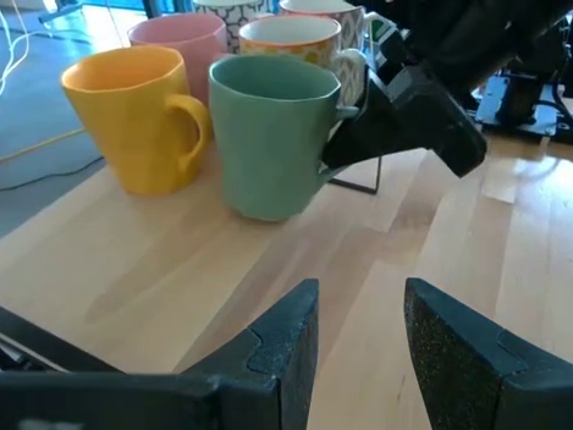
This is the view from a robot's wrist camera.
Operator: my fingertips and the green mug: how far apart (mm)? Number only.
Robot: 167
